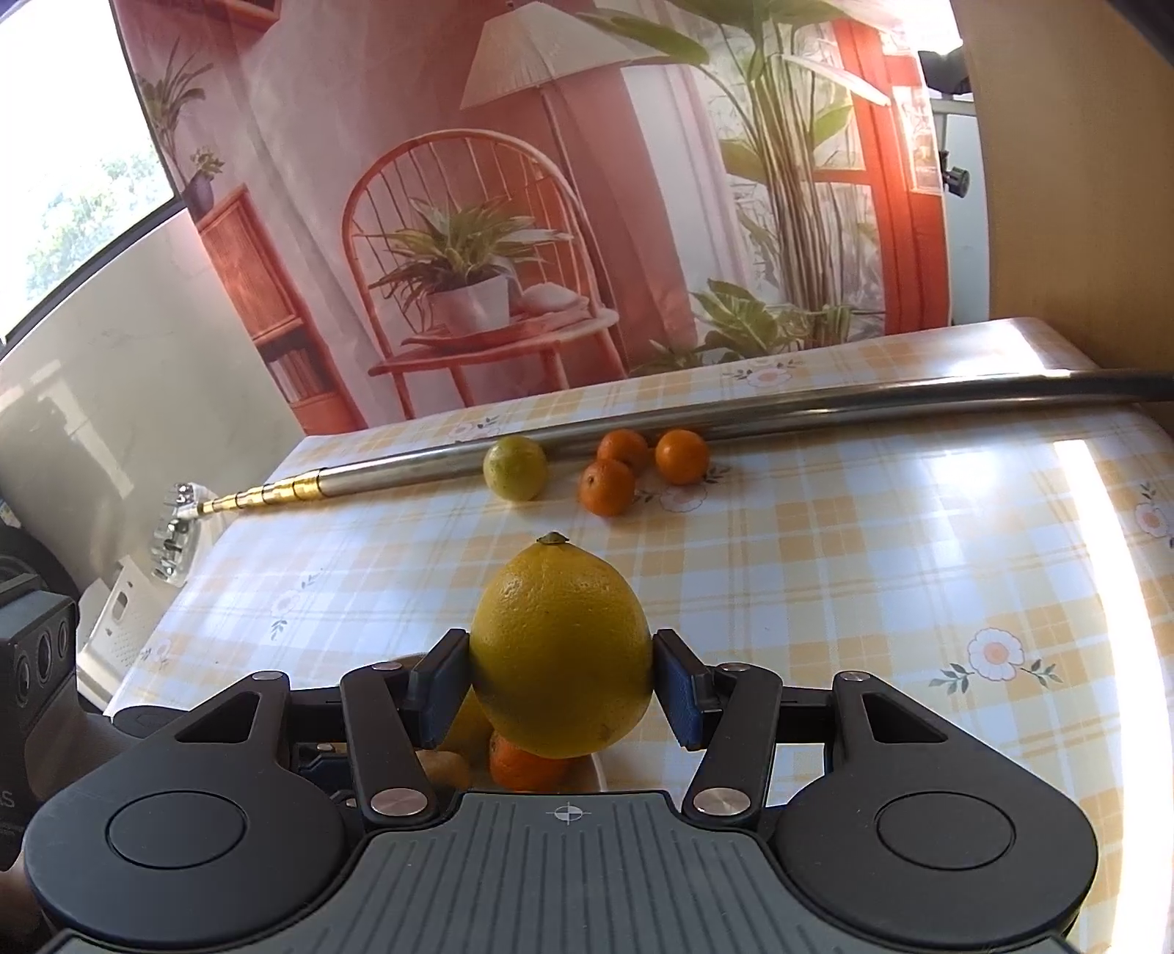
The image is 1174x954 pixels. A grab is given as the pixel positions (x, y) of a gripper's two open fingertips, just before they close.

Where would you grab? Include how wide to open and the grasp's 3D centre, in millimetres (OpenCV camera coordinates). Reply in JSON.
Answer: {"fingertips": [[569, 516], [653, 487]], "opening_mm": 58, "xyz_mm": [31, -8, 360]}

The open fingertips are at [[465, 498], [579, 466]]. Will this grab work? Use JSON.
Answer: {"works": true}

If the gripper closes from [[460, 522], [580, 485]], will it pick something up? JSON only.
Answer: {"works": false, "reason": "misses"}

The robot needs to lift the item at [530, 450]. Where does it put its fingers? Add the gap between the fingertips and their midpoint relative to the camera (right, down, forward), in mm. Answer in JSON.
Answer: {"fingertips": [[470, 498], [574, 463]], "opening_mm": 81, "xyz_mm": [-31, -24, 403]}

